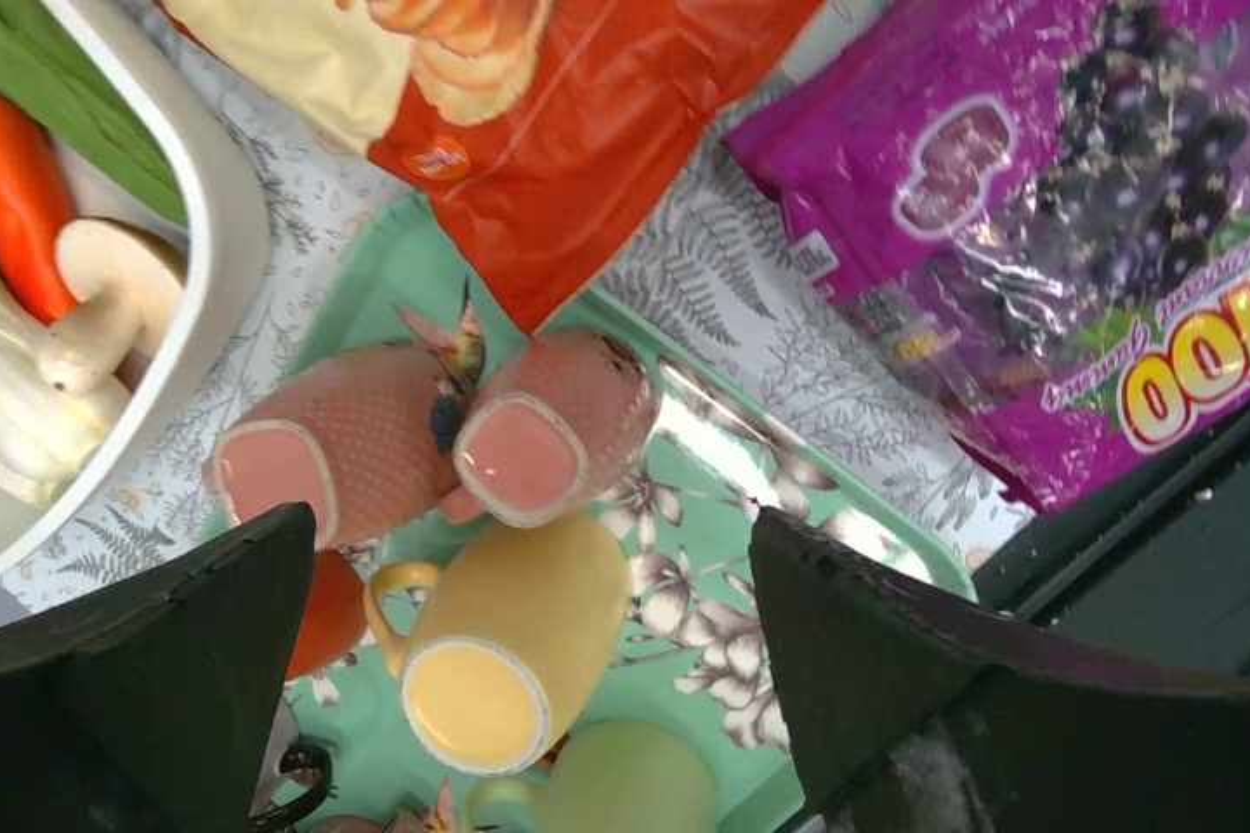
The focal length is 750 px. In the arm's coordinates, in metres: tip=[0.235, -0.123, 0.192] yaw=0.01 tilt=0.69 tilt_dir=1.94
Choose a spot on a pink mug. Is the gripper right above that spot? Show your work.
Pink mug: pixel (563, 415)
Spot straight below the gripper: (637, 391)
Gap right in the picture ≈ -0.017 m
Gap up in the picture ≈ 0.000 m
Picture right, in the arm's axes = (cos(yaw), sin(yaw)) = (cos(0.01), sin(0.01)) = (1.000, 0.010)
Picture up, in the arm's axes = (-sin(yaw), cos(yaw)) = (-0.010, 1.000)
Move = gap right · picture right + gap up · picture up = -0.017 · (1.000, 0.010) + 0.000 · (-0.010, 1.000) = (-0.017, 0.000) m
Goal = tip + move = (0.235, -0.123) + (-0.017, 0.000) = (0.218, -0.123) m
Length of the move = √((-0.017)² + 0.000²) = 0.017 m
Lined up (within 0.02 m)? 0.017 < 0.02, so yes
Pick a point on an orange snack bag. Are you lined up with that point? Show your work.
Orange snack bag: pixel (532, 104)
Spot straight below the gripper: (637, 391)
Gap right in the picture ≈ -0.046 m
Gap up in the picture ≈ 0.106 m
Picture right, in the arm's axes = (cos(yaw), sin(yaw)) = (cos(0.01), sin(0.01)) = (1.000, 0.010)
Picture up, in the arm's axes = (-sin(yaw), cos(yaw)) = (-0.010, 1.000)
Move = gap right · picture right + gap up · picture up = -0.046 · (1.000, 0.010) + 0.106 · (-0.010, 1.000) = (-0.047, 0.106) m
Goal = tip + move = (0.235, -0.123) + (-0.047, 0.106) = (0.188, -0.017) m
Length of the move = √((-0.047)² + 0.106²) = 0.116 m
Lined up (within 0.02 m)? 0.116 ≥ 0.02, so no
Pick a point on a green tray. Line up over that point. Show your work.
Green tray: pixel (684, 681)
Spot straight below the gripper: (637, 391)
Gap right in the picture ≈ 0.021 m
Gap up in the picture ≈ -0.143 m
Picture right, in the arm's axes = (cos(yaw), sin(yaw)) = (cos(0.01), sin(0.01)) = (1.000, 0.010)
Picture up, in the arm's axes = (-sin(yaw), cos(yaw)) = (-0.010, 1.000)
Move = gap right · picture right + gap up · picture up = 0.021 · (1.000, 0.010) + (-0.143) · (-0.010, 1.000) = (0.022, -0.143) m
Goal = tip + move = (0.235, -0.123) + (0.022, -0.143) = (0.257, -0.266) m
Length of the move = √(0.022² + (-0.143)²) = 0.145 m
Lined up before moving (within 0.02 m)? 0.145 ≥ 0.02, so no
